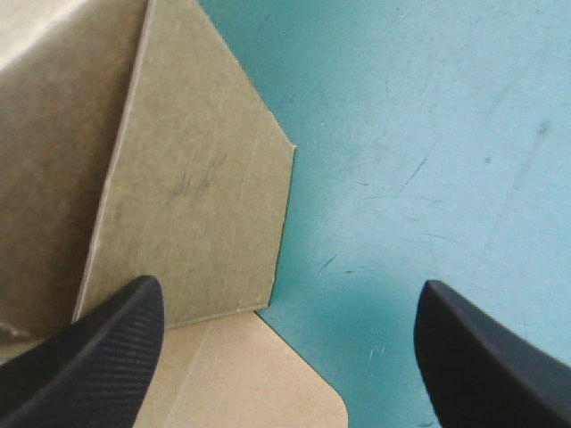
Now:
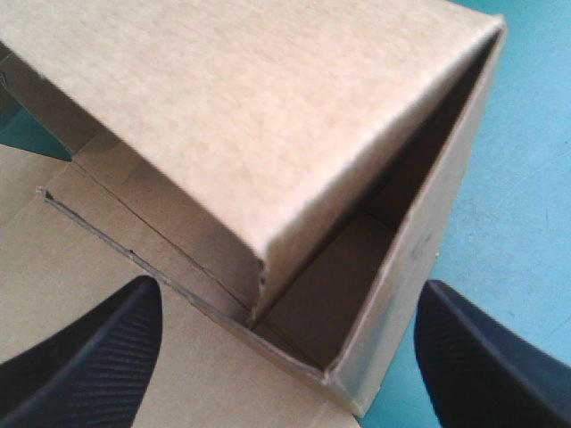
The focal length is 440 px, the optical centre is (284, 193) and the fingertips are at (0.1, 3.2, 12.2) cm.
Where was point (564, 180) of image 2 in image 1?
[398, 48]
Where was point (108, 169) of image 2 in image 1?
out of view
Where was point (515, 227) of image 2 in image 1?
[360, 105]
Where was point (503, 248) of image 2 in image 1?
[352, 126]
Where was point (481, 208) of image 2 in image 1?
[329, 93]
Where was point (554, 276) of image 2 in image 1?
[398, 141]
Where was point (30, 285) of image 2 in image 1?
out of view
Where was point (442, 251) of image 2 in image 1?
[299, 144]
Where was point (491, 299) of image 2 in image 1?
[347, 175]
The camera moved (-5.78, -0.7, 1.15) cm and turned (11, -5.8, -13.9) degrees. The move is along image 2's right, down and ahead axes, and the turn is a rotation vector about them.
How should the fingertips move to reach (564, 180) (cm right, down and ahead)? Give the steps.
Match in image 1: (398, 48)
Lens distortion: small
Without the rotation = (398, 48) rotated by (-11, 5.8, 13.9) degrees = (463, 169)
Shift in x = 463 - 564 = -101 px
Pixels from centre = 463 - 284 = 179 px
Depth = (focal length · move right - pixels from centre · move ahead) / shift = (440 · (-5.78) - 179 · 1.15) / (-101) = (-2543.2 - 205.85) / (-101) = -2749.05 / (-101) = 27.2 cm
Right of the camera ≈ 17.1 cm
Down from the camera ≈ -0.8 cm
From the fingertips = (right, down, depth) - fingertips = (17.1, -0.8, 27.2) - (0.1, 3.2, 12.2) = (17.0, -4.0, 15.0) cm
Is that point where the fingertips would close? no
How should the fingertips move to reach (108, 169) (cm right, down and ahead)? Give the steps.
Match in image 1: out of view, so can't triangulate
Depth ≈ 34.7 cm
Right of the camera = (x - centre x) · depth / focal length = (108 - 284) · 34.7 / 440 = -13.9 cm
Down from the camera = (y - centre y) · depth / focal length = (169 - 193) · 34.7 / 440 = -1.9 cm
From the fingertips = (right, down, depth) - fingertips = (-13.9, -1.9, 34.7) - (0.1, 3.2, 12.2) = (-14.0, -5.1, 22.5) cm
Is that point where the fingertips would close? no
